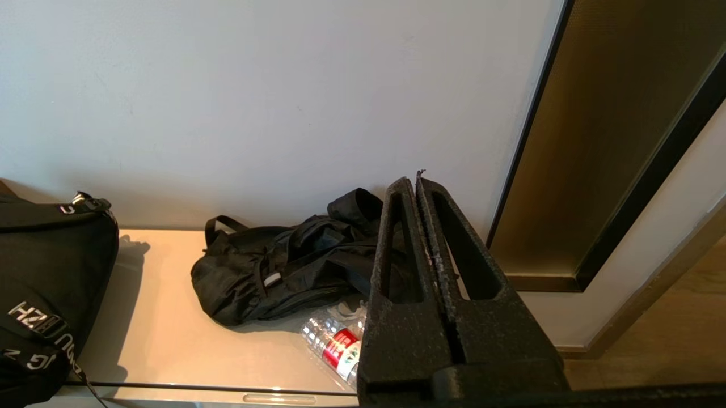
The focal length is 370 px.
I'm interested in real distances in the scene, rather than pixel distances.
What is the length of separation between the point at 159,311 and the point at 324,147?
1.516 feet

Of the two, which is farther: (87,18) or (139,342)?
(139,342)

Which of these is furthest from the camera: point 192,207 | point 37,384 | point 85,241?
point 192,207

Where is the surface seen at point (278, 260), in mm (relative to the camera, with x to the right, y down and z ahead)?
(-162, 98, 682)

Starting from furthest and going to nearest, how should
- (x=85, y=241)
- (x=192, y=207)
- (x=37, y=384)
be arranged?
(x=192, y=207) → (x=85, y=241) → (x=37, y=384)

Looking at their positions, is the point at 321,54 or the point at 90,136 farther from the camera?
the point at 90,136

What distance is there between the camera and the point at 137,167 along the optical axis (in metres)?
0.74

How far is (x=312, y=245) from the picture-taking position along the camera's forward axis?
2.297ft

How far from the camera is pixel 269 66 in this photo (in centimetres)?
56.2

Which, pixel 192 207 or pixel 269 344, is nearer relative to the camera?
pixel 269 344

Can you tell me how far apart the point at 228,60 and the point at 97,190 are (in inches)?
19.19

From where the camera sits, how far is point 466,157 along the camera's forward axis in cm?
66.8

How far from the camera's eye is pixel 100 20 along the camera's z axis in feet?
1.72

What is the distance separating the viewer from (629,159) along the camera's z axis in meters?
0.67

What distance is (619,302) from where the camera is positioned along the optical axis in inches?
42.28

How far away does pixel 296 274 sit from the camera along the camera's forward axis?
0.64m

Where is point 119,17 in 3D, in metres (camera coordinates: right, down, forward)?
(-0.356, -0.277, 0.519)

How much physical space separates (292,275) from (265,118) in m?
0.28

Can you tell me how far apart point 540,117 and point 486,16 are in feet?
0.66

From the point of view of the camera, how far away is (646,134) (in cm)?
62.7

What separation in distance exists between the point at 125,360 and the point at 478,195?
2.399 feet

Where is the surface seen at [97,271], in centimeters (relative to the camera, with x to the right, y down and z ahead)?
(-47.9, 11.2, 64.4)

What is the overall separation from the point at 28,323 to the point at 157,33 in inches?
18.03
